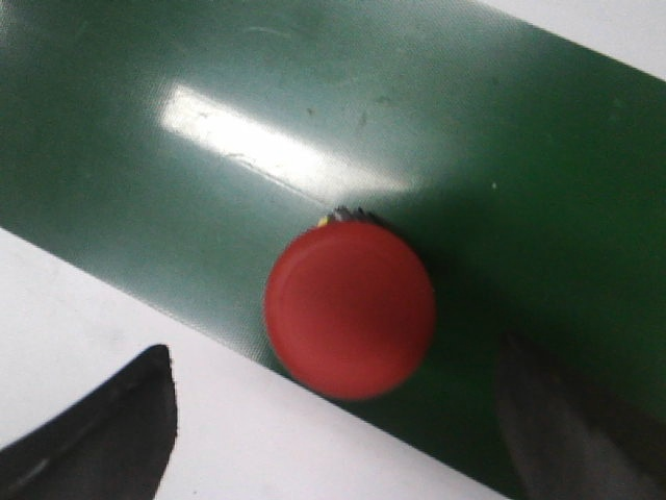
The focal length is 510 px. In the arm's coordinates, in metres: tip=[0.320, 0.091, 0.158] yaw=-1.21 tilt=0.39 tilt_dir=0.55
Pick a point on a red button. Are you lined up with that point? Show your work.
Red button: at (350, 304)
Where the gripper would land: (346, 366)
Gap right in the picture ≈ 0.002 m
Gap up in the picture ≈ 0.015 m
Picture right, in the arm's axes = (cos(yaw), sin(yaw)) = (cos(-1.21), sin(-1.21)) = (0.353, -0.936)
Picture up, in the arm's axes = (-sin(yaw), cos(yaw)) = (0.936, 0.353)
Move = gap right × picture right + gap up × picture up = 0.002 × (0.353, -0.936) + 0.015 × (0.936, 0.353) = (0.015, 0.003) m
New position = tip + move = (0.320, 0.091) + (0.015, 0.003) = (0.335, 0.094) m
Distance to move = √(0.015² + 0.003²) = 0.015 m
Lined up (within 0.02 m)? 0.015 < 0.02, so yes
